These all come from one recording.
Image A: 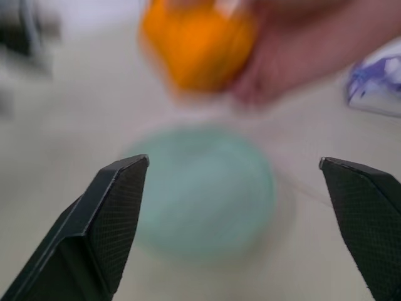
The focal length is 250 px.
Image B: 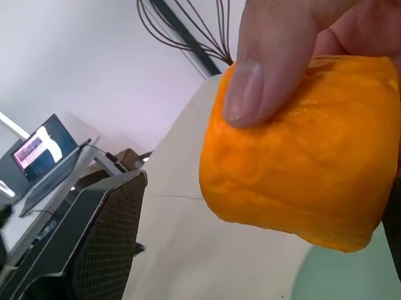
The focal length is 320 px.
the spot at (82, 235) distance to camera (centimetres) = 6.3
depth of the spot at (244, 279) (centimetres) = 32.9
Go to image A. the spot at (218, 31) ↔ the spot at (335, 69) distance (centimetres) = 7.2
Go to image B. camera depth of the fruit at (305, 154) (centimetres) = 8.2
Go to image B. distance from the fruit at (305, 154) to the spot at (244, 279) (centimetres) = 28.2
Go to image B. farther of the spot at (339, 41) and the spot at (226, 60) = spot at (226, 60)
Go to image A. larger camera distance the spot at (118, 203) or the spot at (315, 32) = spot at (315, 32)
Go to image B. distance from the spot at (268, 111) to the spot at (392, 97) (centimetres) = 3.7
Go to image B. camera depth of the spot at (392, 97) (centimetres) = 8.7
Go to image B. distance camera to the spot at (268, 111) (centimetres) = 8.1
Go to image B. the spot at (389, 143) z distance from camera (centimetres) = 8.1
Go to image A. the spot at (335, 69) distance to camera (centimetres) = 14.3
